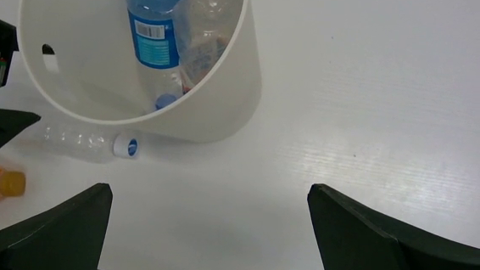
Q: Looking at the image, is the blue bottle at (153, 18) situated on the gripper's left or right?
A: left
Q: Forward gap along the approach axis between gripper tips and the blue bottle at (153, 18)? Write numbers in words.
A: two hundred seventeen millimetres
